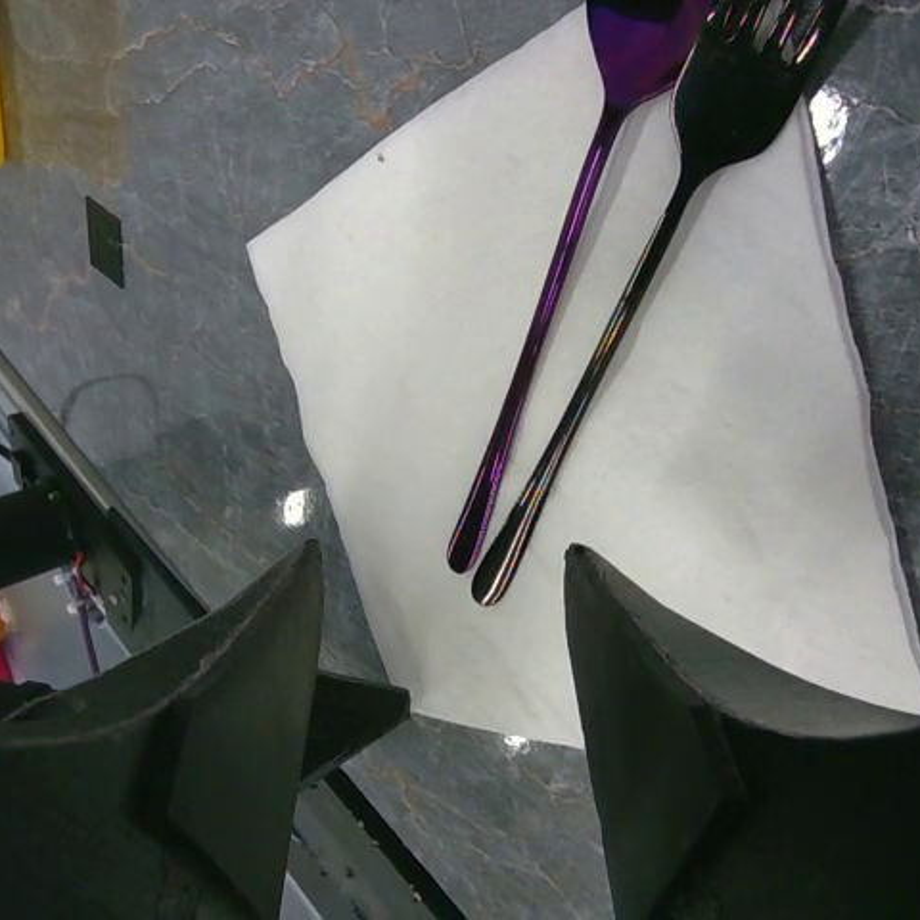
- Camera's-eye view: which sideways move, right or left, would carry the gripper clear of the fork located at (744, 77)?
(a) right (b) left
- (b) left
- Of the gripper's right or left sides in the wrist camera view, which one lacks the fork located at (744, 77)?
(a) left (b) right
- (a) left
